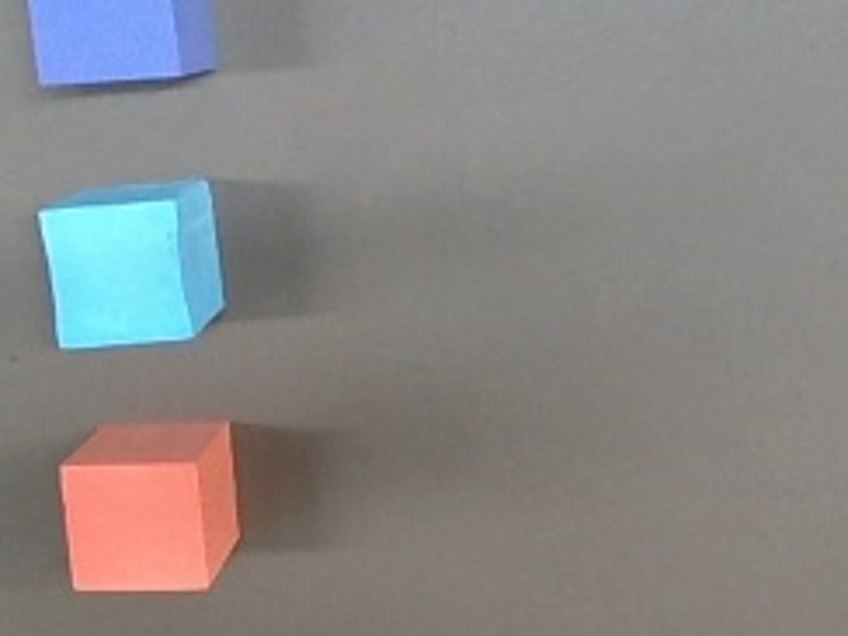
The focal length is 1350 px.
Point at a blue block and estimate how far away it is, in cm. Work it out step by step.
Location: (130, 251)
Edge pixels: (49, 274), (218, 255)
Apparent size = √((218 - 49)² + (274 - 255)²) = 170 px
Real size ≈ 7.3 cm
Depth = focal length · real size / apparent size = 1350 · 7.3 / 170 = 58.0 cm
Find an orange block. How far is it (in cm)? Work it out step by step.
Location: (154, 523)
Edge pixels: (65, 510), (235, 504)
Apparent size = √((235 - 65)² + (510 - 504)²) = 170 px
Real size ≈ 7.5 cm
Depth = focal length · real size / apparent size = 1350 · 7.5 / 170 = 59.6 cm
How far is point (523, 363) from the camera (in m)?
0.640
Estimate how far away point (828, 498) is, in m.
0.652
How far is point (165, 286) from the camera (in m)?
0.562
